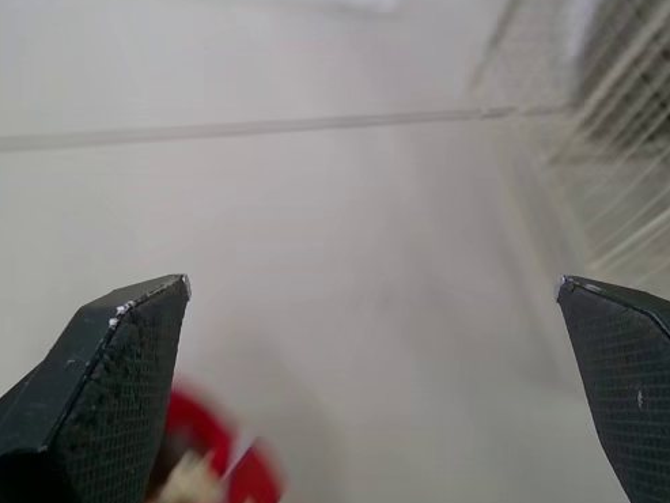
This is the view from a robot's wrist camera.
- does the camera sit more than 4.5 cm from the spot at column 657, row 371
(Y/N)
- Y
- Estimate the distance from the camera to the spot at column 647, row 329. Measure in cm.
- around 7.5 cm
- From where this photo was taken, how far away is the spot at column 647, row 431? Measure in cm.
- around 7.5 cm
- What's the depth of the spot at column 218, row 465 in this frame? Measure in cm.
- around 17.4 cm
- The spot at column 632, row 404 — depth? Measure in cm.
- around 7.9 cm
- In this picture, how far from the camera is the spot at column 250, row 490? Measure in cm.
- around 16.5 cm
